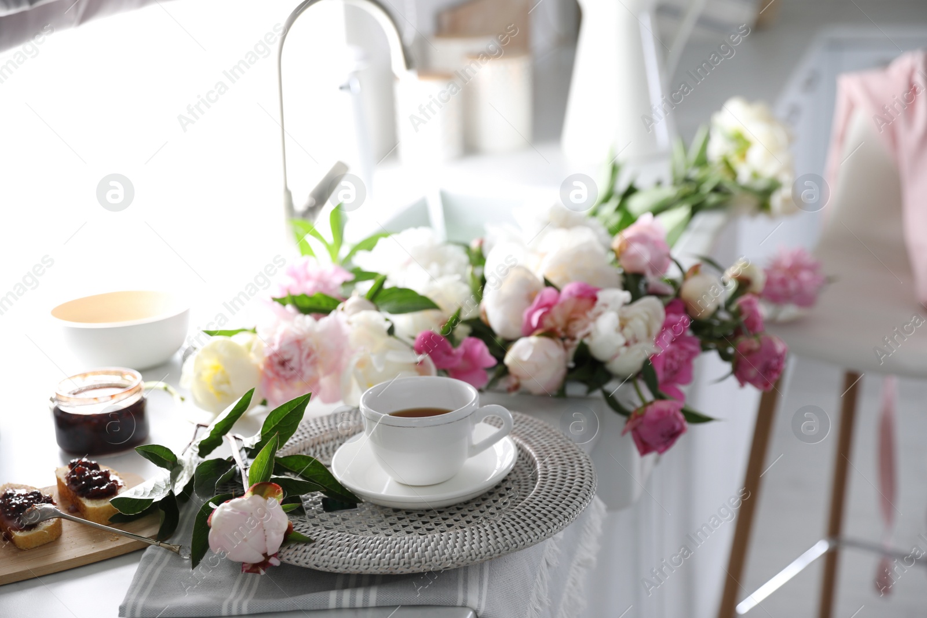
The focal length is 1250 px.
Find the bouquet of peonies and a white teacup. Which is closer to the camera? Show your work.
Bouquet of peonies: at (529, 301), depth: about 121.5 cm
White teacup: at (426, 434), depth: about 98.4 cm
Compare the depths: 98.4 < 121.5
Closer to the camera: white teacup
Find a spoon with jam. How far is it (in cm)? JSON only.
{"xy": [54, 512], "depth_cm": 99.0}
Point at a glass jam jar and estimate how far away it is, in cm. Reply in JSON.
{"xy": [100, 412], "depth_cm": 113.2}
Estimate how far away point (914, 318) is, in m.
1.747
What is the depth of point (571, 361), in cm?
121.5
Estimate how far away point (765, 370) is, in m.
1.255
